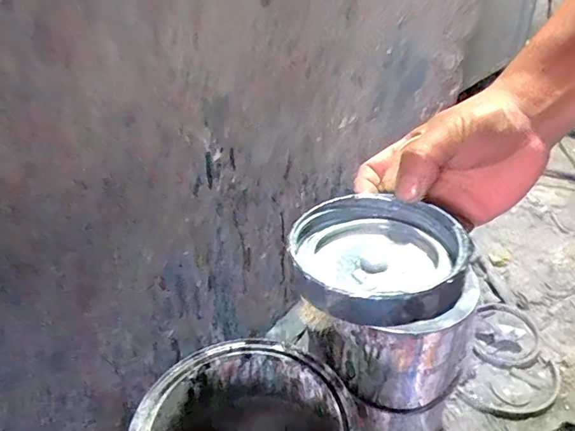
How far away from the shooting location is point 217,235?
1.623 feet

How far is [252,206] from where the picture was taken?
1.730 ft

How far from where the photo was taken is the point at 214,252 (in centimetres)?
49.8

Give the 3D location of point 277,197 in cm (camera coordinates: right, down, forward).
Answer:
(-1.2, -2.2, 56.3)

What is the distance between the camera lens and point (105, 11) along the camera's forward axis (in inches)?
11.29

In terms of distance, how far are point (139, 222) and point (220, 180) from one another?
0.102 m

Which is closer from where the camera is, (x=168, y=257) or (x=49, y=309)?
(x=49, y=309)

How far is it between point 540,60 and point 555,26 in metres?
0.025

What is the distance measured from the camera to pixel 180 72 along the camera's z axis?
0.369m

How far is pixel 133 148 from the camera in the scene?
0.363 metres

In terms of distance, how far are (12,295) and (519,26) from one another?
6.391 ft

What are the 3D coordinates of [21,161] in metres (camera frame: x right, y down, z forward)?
(-0.173, -0.035, 0.299)

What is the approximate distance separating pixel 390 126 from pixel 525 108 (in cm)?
49.1

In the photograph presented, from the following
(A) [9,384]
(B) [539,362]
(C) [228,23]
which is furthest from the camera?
(B) [539,362]

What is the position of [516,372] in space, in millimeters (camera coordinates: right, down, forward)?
(300, 206, 601)

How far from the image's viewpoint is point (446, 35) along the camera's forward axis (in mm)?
865

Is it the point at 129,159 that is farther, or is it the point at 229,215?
the point at 229,215

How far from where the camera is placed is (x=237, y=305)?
569 mm

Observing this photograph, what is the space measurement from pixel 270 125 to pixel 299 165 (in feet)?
0.309

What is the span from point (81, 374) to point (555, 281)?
72.8 cm

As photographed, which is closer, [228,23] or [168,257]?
[228,23]

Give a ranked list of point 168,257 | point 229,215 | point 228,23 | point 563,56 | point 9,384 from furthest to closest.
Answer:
point 229,215 → point 168,257 → point 228,23 → point 9,384 → point 563,56

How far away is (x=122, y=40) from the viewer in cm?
32.1
